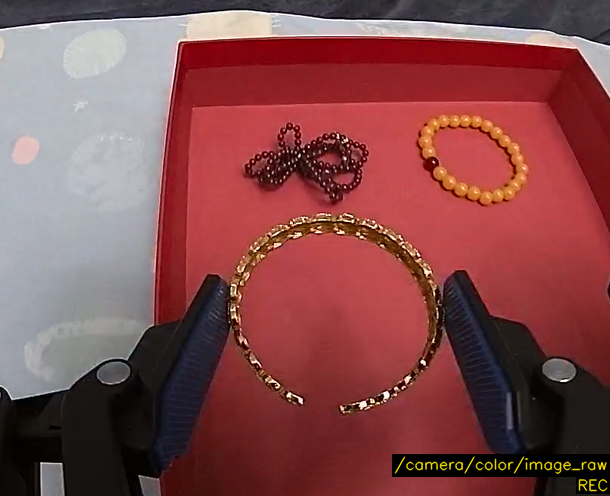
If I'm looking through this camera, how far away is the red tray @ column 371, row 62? 23.6 centimeters
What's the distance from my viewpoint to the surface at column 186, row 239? 21.6 centimeters
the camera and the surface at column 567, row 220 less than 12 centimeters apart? No
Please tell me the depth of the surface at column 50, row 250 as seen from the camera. 20.8 centimeters
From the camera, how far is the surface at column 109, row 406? 7.1 centimeters
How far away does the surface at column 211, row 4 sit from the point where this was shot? 64.1 centimeters
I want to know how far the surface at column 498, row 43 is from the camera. 23.0 centimeters
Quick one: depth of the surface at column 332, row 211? 22.9 centimeters
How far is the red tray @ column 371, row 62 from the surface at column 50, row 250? 19.6 centimeters
